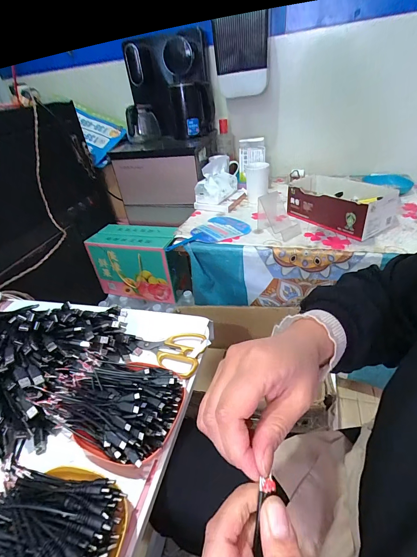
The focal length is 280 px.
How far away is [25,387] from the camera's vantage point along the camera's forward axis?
39.4 cm

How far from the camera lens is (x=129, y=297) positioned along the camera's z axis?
3.673 feet

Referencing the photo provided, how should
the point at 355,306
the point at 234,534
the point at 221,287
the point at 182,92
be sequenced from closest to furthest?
the point at 234,534
the point at 355,306
the point at 221,287
the point at 182,92

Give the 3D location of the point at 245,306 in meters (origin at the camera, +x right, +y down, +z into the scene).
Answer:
(0.109, 0.085, 0.836)

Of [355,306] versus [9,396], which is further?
[9,396]

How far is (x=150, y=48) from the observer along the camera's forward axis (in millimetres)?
915

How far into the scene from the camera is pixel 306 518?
0.33 m

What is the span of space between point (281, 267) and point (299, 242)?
0.255 feet

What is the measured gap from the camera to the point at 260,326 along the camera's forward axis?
834 mm

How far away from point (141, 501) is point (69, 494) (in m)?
0.08

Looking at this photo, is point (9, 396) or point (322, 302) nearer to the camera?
point (322, 302)

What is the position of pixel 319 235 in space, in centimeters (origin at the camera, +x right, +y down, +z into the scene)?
(29.2, -11.4, 73.7)

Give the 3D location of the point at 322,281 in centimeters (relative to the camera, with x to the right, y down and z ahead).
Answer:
(29.2, 0.8, 72.2)

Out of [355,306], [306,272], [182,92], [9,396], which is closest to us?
[355,306]

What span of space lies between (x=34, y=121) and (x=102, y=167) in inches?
11.27

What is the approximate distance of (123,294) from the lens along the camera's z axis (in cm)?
111.9

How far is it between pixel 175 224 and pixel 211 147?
318 millimetres

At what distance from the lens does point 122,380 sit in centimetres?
38.9

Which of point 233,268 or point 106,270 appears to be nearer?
point 233,268

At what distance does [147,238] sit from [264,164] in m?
0.48

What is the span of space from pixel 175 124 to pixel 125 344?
881 millimetres

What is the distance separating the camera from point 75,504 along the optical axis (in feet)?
0.91

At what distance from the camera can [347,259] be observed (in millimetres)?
672
